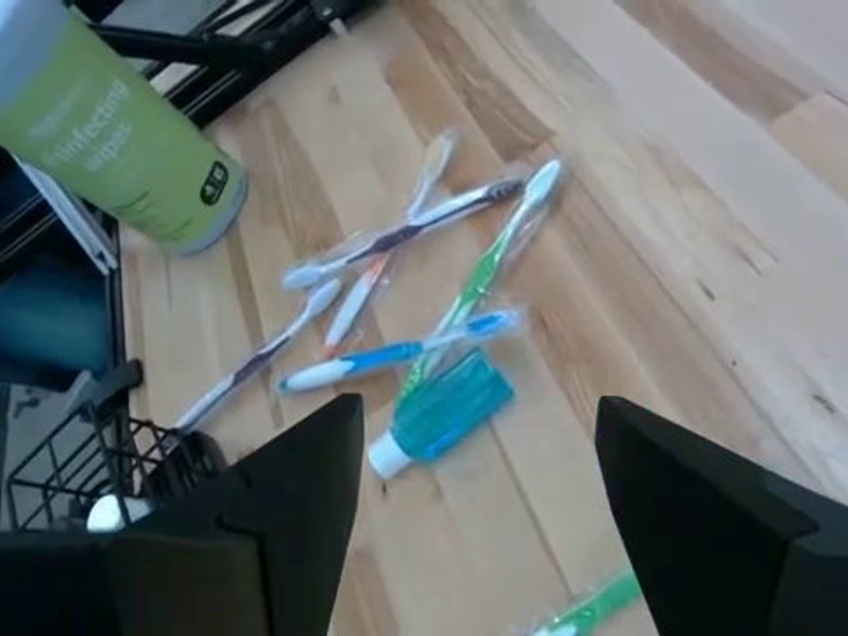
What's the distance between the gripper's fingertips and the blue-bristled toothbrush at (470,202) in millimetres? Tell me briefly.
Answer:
Around 304mm, I'd say.
